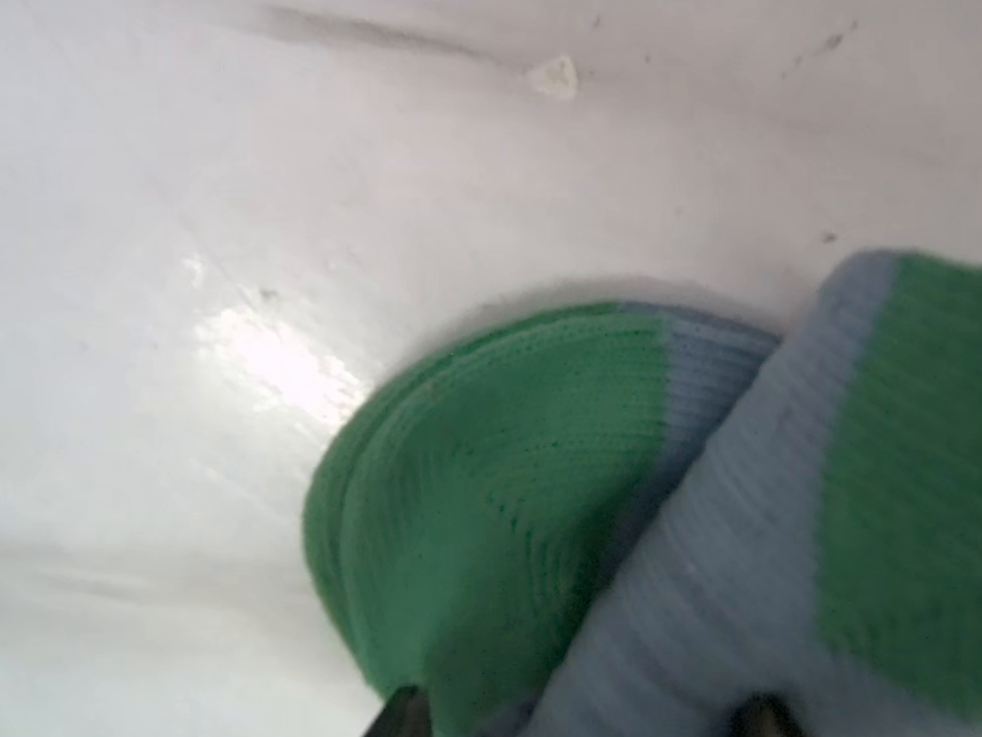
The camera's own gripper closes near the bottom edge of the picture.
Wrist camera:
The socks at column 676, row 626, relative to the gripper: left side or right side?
right
